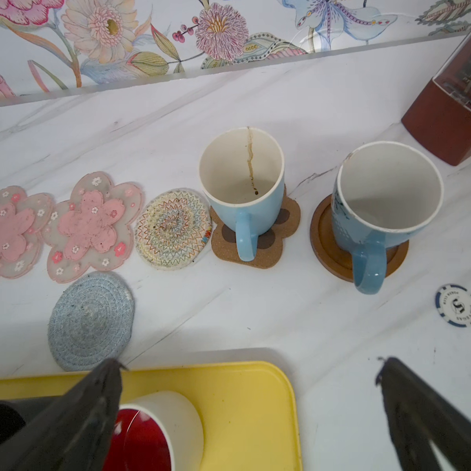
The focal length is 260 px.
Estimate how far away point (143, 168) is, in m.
0.399
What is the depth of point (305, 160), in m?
0.368
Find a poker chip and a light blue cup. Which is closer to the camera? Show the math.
Poker chip: pixel (457, 306), depth ≈ 27.5 cm
Light blue cup: pixel (384, 162), depth ≈ 24.5 cm
Depths: 24.5 < 27.5
Answer: light blue cup
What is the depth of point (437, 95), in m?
0.310
